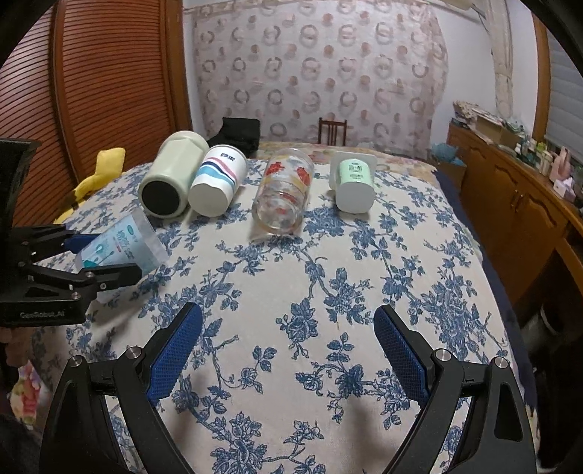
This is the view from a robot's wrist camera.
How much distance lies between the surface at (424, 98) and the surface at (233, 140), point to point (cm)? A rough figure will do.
About 161 cm apart.
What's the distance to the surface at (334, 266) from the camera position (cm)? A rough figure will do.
Approximately 21 cm.
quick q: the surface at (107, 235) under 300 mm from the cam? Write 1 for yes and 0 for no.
1
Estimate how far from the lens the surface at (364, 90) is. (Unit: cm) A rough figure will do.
Close to 160 cm.
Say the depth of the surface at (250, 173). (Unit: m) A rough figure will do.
I'd say 0.38 m.
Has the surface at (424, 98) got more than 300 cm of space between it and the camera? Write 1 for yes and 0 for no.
0
